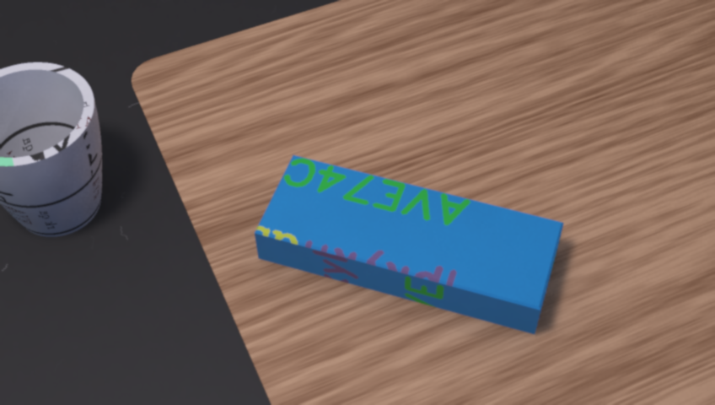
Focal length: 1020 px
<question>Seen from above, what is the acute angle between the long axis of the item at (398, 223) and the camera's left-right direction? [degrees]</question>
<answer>19°</answer>
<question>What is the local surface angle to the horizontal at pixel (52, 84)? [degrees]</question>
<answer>86°</answer>
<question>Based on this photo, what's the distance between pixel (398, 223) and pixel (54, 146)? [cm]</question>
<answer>12.5 cm</answer>
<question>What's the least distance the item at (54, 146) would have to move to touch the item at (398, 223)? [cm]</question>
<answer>6.4 cm</answer>
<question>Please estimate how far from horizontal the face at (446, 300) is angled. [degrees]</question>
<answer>90°</answer>
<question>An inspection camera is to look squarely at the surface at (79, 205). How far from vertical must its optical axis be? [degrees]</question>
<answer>78°</answer>
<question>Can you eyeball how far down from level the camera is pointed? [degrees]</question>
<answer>52°</answer>
